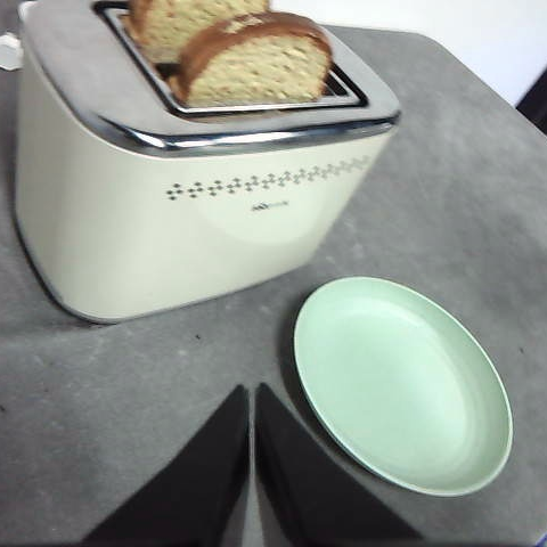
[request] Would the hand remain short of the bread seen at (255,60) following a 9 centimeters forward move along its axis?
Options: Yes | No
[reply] Yes
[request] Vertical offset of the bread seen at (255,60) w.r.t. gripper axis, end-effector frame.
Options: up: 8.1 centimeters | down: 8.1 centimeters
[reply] up: 8.1 centimeters
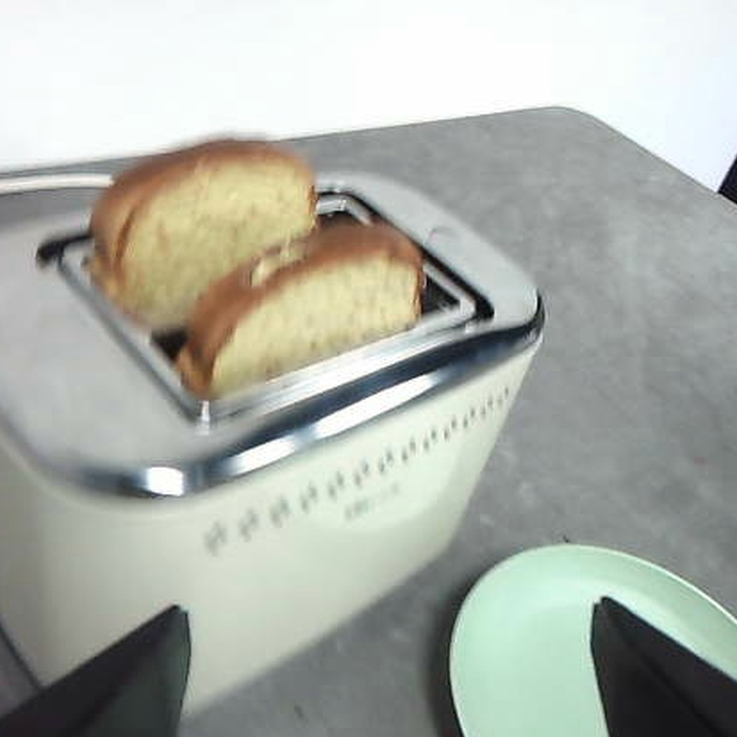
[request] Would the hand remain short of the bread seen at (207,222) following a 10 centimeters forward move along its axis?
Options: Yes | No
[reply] Yes
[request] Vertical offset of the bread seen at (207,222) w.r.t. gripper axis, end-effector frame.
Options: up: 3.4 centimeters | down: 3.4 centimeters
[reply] up: 3.4 centimeters
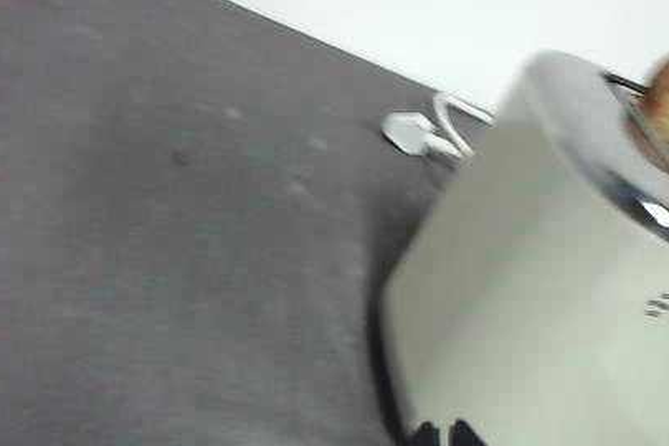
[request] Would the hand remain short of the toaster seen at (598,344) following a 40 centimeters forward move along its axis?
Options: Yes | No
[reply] No
